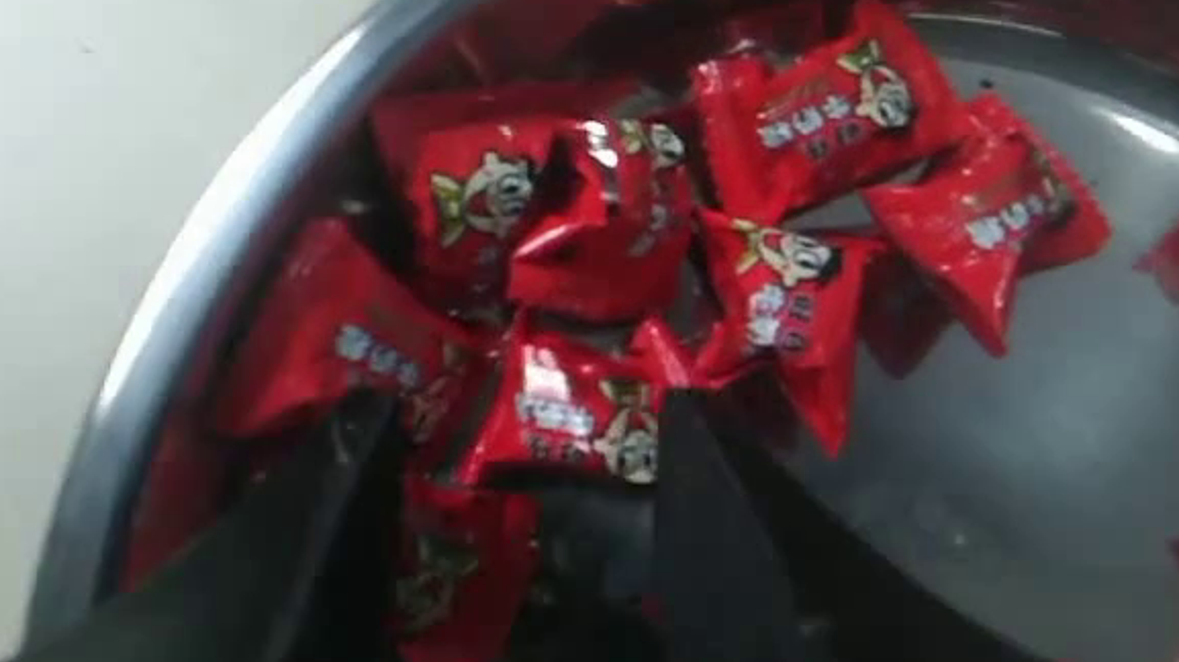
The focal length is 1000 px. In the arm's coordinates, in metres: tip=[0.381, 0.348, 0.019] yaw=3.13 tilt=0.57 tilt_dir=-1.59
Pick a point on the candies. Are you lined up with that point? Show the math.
Candies: pixel (789, 129)
Where the gripper would land: (533, 454)
Gap right in the image: about 0.038 m
Gap up in the image: about 0.048 m
Image right, in the arm's axes = (cos(yaw), sin(yaw)) = (cos(3.13), sin(3.13)) = (-1.000, 0.012)
Image up, in the arm's axes = (-sin(yaw), cos(yaw)) = (-0.012, -1.000)
Move = gap right * image right + gap up * image up = 0.038 * (-1.000, 0.012) + 0.048 * (-0.012, -1.000) = (-0.039, -0.048) m
New position = tip + move = (0.381, 0.348) + (-0.039, -0.048) = (0.342, 0.300) m
Length of the move = sqrt((-0.039)^2 + (-0.048)^2) = 0.062 m
Lined up (within 0.02 m)? 0.062 >= 0.02, so no
